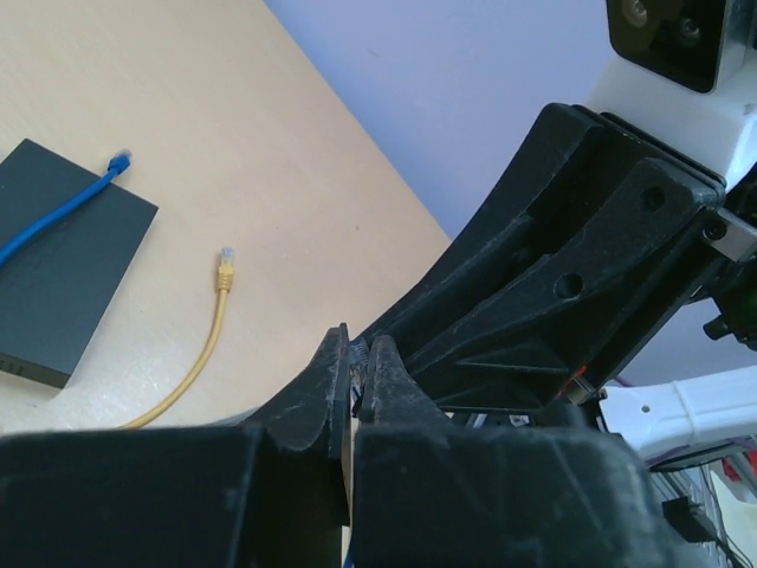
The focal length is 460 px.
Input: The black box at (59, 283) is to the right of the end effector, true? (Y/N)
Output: N
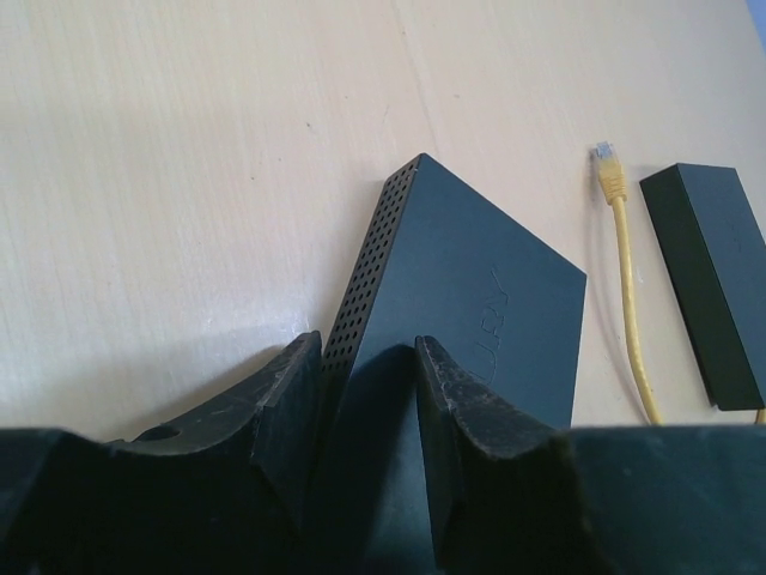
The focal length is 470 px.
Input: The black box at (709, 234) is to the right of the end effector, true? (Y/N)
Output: Y
